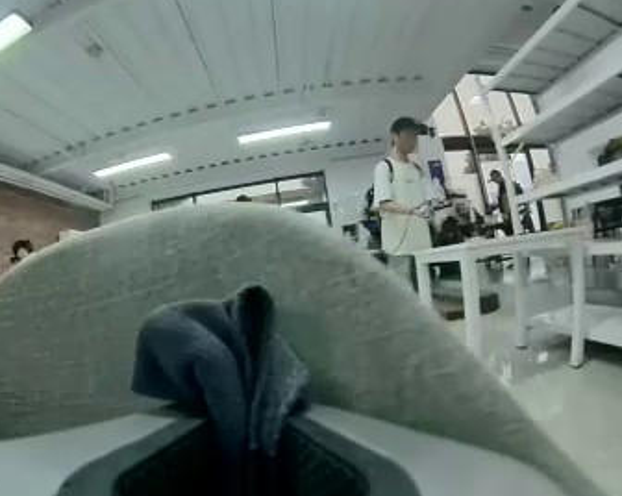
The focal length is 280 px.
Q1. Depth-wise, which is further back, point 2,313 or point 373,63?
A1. Point 373,63.

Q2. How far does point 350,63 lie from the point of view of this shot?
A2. 300 cm.

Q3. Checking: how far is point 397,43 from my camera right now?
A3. 273 cm.

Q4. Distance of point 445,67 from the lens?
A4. 322 cm.

